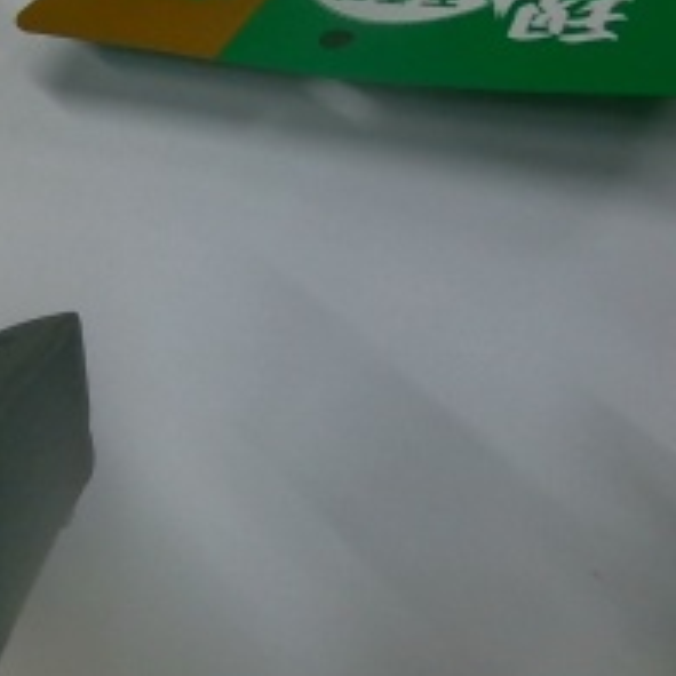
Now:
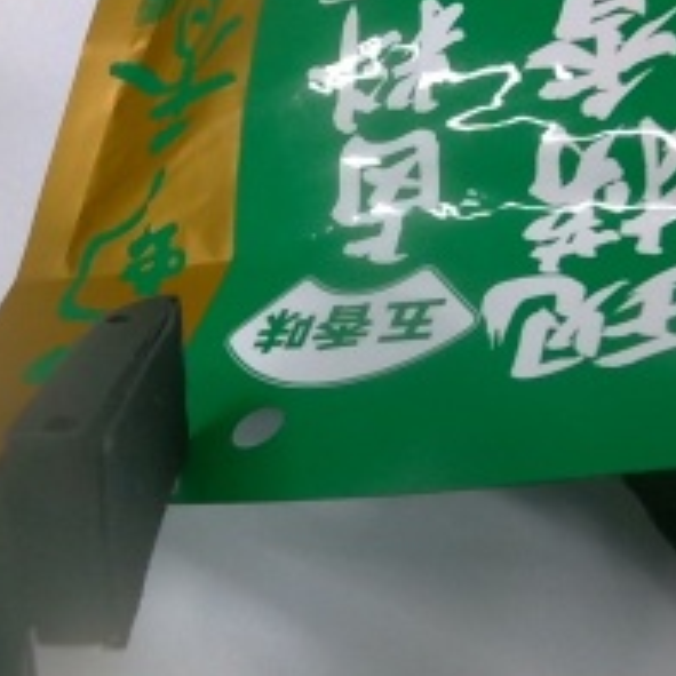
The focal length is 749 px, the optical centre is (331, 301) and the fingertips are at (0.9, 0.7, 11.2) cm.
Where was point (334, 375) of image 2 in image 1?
[387, 18]
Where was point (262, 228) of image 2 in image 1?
out of view
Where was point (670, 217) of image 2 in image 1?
out of view
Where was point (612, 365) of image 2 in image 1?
[568, 40]
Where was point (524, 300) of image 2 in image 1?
out of view
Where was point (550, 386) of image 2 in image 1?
[530, 45]
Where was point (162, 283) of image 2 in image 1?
out of view
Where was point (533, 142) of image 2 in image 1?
out of view
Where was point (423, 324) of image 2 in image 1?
out of view
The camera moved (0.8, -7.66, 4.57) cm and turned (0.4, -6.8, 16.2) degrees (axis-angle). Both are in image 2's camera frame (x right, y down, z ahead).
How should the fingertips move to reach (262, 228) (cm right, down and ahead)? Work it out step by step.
In image 1: out of view, so can't triangulate
Depth ≈ 12.9 cm
Right of the camera = (x - centre x) × depth / focal length = (262 - 331) × 12.9 / 749 = -1.2 cm
Down from the camera = (y - centre y) × depth / focal length = (228 - 301) × 12.9 / 749 = -1.3 cm
Offset = (right, down, depth) - fingertips = (-1.2, -1.3, 12.9) - (0.9, 0.7, 11.2) = (-2.1, -2.0, 1.7) cm
If I closed now, would that point be between the fingertips? no
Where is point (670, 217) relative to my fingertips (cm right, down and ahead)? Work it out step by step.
In image 1: out of view, so can't triangulate
Depth ≈ 10.2 cm
Right of the camera = (x - centre x) × depth / focal length = (670 - 331) × 10.2 / 749 = 4.6 cm
Down from the camera = (y - centre y) × depth / focal length = (217 - 301) × 10.2 / 749 = -1.1 cm
Offset = (right, down, depth) - fingertips = (4.6, -1.1, 10.2) - (0.9, 0.7, 11.2) = (3.7, -1.8, -1.0) cm
If I closed now, would that point be between the fingertips? no
